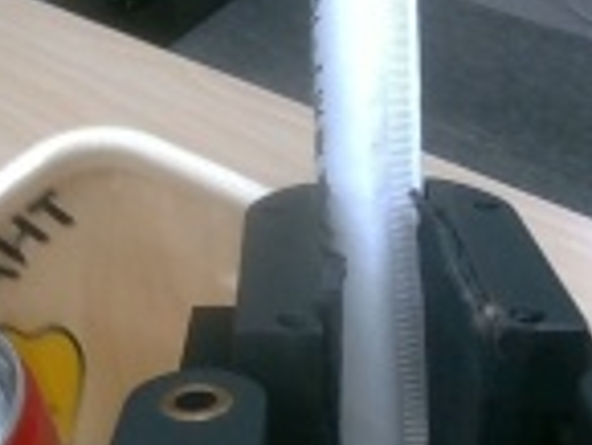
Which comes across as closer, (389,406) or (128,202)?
(389,406)

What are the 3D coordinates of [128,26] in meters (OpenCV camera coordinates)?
(-0.314, -0.369, 1.656)

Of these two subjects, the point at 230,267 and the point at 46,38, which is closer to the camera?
the point at 230,267

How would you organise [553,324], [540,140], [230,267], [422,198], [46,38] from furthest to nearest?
[540,140], [46,38], [230,267], [422,198], [553,324]

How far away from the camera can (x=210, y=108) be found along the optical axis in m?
0.50

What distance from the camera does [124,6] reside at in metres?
1.70

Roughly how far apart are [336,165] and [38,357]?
7.73 inches

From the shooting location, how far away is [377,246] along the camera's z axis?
96 millimetres

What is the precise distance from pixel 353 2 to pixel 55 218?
6.73 inches

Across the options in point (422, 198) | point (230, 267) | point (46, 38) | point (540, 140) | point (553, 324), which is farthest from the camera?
point (540, 140)

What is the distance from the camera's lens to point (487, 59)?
1.58 m

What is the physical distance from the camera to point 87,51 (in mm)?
544

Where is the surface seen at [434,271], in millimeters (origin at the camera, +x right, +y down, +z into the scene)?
(14, 5, 90)

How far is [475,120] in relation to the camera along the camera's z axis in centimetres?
146.2

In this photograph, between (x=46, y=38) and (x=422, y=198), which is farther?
(x=46, y=38)

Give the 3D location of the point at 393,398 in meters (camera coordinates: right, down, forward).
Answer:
(0.010, 0.018, 0.091)

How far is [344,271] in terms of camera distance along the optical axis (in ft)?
0.31

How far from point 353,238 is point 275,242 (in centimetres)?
1.0

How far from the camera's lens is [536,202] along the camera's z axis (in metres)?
0.43

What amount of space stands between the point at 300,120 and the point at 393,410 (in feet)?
1.31

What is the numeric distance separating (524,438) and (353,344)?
22 millimetres

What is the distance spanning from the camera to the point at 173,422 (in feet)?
0.22

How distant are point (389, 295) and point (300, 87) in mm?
1441
